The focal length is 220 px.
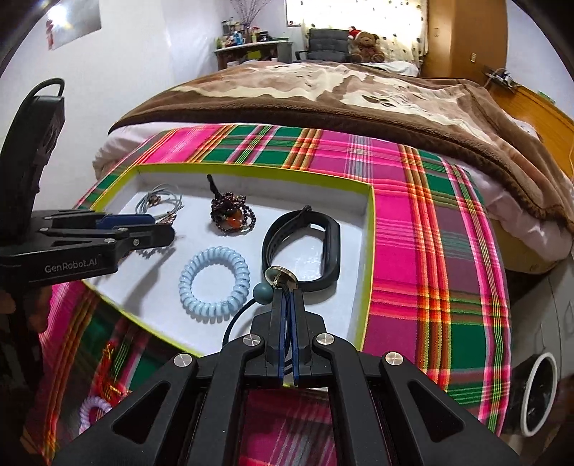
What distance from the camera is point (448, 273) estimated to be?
0.141 meters

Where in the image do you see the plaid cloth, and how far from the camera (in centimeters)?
[430, 233], 16.7 centimeters

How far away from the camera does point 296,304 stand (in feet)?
0.338

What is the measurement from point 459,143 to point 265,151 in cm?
38.3

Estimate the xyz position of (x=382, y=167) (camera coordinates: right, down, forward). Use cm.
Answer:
(11.3, -8.4, 22.8)

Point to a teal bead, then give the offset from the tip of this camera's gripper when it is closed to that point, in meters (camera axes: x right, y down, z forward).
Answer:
(260, 293), offset (-0.015, -0.006, -0.006)

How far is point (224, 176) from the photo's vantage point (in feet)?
0.653

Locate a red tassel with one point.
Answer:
(111,376)

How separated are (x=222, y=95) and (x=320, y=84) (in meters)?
0.401

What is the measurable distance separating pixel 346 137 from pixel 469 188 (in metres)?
0.183

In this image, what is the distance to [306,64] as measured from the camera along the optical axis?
3.882 ft

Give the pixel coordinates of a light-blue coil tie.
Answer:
(215,280)

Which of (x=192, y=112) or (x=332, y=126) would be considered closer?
(x=332, y=126)

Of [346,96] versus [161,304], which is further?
[346,96]

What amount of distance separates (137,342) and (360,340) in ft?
0.490

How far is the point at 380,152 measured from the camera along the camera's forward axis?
249 mm

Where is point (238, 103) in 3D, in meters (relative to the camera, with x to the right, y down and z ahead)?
(-0.109, -0.321, 0.437)

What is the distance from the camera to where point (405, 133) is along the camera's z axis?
0.340 m

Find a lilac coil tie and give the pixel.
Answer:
(93, 412)

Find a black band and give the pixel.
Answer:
[305, 251]

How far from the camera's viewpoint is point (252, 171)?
0.619ft

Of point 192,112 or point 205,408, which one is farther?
point 192,112

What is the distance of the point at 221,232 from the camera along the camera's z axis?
0.179m
